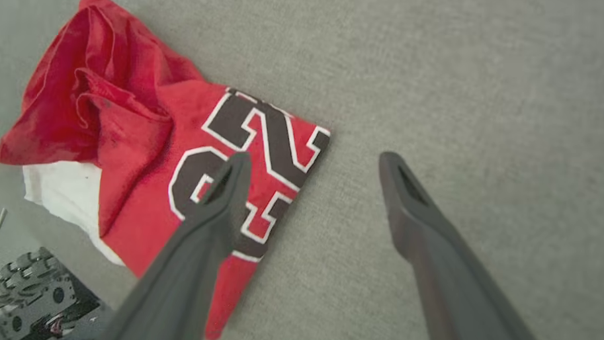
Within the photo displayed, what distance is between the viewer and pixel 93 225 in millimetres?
243

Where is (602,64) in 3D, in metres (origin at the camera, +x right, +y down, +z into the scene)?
(0.171, -0.059, 0.169)

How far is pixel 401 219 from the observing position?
3.27 inches

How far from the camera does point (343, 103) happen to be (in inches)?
8.13

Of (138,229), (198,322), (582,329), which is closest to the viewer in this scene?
(198,322)

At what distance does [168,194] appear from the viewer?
0.647 feet

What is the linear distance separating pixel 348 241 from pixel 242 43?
0.523 feet

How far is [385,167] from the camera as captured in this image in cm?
9.9

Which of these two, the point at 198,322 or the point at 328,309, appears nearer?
the point at 198,322

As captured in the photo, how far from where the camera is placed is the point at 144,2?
0.889 feet

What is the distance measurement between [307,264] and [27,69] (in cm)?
33.6

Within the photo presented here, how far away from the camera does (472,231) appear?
18.0cm

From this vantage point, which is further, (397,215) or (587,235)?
(587,235)

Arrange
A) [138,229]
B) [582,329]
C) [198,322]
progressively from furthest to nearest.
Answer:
[138,229] → [582,329] → [198,322]

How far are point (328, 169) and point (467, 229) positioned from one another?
8.7 cm

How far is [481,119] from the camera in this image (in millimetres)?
183

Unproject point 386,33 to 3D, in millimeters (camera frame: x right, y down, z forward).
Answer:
(55, -90, 204)

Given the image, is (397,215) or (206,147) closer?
(397,215)

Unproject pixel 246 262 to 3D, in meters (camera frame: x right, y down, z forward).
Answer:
(-0.033, 0.054, 0.198)

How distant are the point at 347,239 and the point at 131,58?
18.9 cm

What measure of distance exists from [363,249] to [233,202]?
0.125 metres

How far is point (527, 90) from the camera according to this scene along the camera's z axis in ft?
0.582

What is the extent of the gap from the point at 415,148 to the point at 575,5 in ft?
0.424
